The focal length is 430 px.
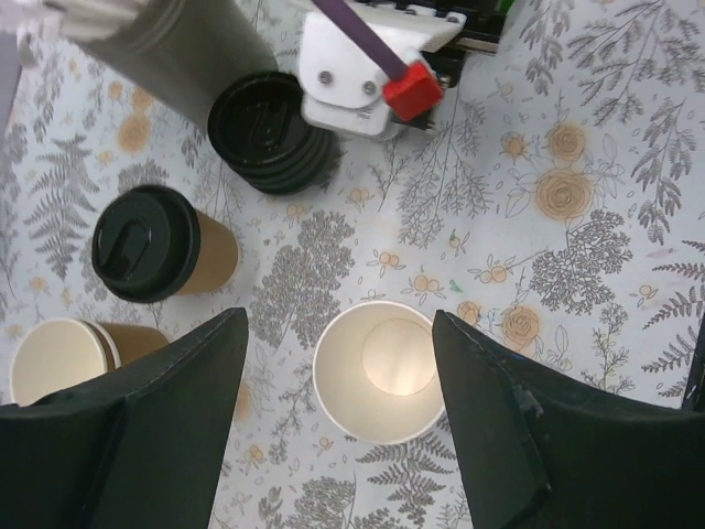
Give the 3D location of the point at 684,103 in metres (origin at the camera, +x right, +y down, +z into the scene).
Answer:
(0.252, -0.122, 0.315)

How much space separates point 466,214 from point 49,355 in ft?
1.113

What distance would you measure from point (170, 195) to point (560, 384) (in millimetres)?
292

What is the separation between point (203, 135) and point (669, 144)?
1.298 feet

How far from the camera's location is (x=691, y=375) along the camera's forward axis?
299 millimetres

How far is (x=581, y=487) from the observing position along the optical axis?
61mm

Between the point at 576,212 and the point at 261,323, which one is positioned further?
the point at 261,323

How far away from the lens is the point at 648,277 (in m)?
0.311

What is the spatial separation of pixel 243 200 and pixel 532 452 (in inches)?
14.41

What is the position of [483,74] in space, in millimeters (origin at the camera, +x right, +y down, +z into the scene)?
(116, -161, 356)

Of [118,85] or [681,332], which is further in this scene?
[118,85]

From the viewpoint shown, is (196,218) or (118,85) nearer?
(196,218)

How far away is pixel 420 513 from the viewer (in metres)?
0.338

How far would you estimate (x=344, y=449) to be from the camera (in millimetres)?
358

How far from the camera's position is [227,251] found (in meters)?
0.361

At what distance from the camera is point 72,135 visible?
467mm

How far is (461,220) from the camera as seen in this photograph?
35.0 cm

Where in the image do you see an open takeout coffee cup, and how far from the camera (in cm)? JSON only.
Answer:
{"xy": [378, 368], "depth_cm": 35.5}
